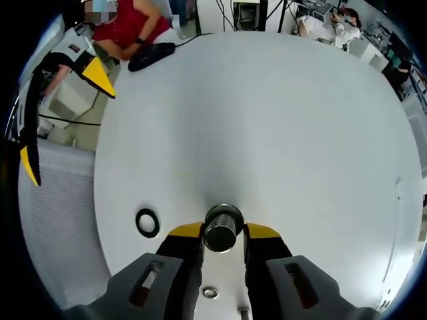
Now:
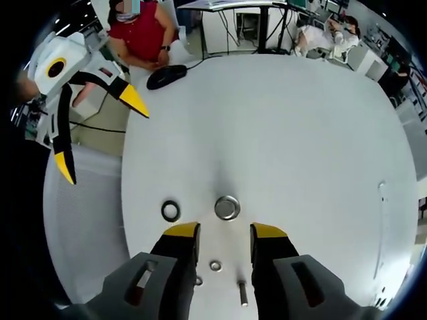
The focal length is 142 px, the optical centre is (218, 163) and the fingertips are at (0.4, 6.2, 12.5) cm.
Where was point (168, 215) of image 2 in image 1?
[144, 228]
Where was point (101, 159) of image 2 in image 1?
[72, 156]
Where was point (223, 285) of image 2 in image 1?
[221, 311]
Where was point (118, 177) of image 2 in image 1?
[91, 176]
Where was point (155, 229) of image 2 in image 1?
[132, 244]
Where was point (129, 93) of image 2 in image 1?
[94, 68]
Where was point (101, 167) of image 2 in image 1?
[73, 164]
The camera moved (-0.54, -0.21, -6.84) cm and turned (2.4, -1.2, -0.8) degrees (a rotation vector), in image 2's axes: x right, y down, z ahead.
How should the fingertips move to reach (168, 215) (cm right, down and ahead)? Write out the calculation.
In image 1: (144, 228)
Lens distortion: too large to triangulate
Estimated depth ≈ 21.0 cm
Right of the camera ≈ -8.2 cm
Down from the camera ≈ 8.5 cm
Offset = (right, down, depth) − fingertips = (-8.2, 8.5, 21.0) − (0.4, 6.2, 12.5) = (-8.6, 2.3, 8.5) cm
Would closing now pinch that exact spot? no
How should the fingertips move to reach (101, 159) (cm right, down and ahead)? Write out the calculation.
In image 1: (72, 156)
Lens distortion: too large to triangulate
Estimated depth ≈ 21.4 cm
Right of the camera ≈ -23.6 cm
Down from the camera ≈ -0.7 cm
Offset = (right, down, depth) − fingertips = (-23.6, -0.7, 21.4) − (0.4, 6.2, 12.5) = (-24.0, -6.9, 8.9) cm
Would closing now pinch that exact spot? no
